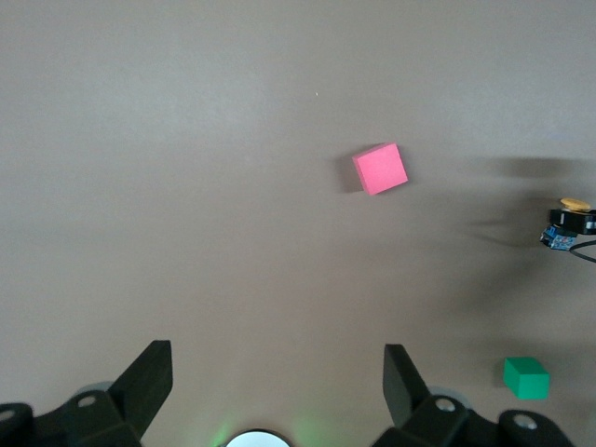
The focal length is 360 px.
Quick check: how far is point [532, 26] from the button @ [576, 204]?
A: 10.6 inches
B: 20.2 inches
Answer:
A
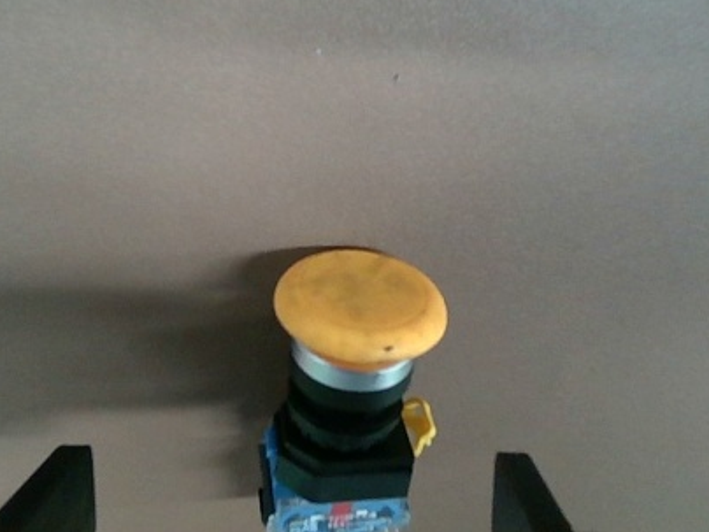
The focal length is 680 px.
Quick check: how far is the button @ [346, 424] from point [150, 230]?
A: 2.5 inches
B: 1.2 inches
Answer:
A
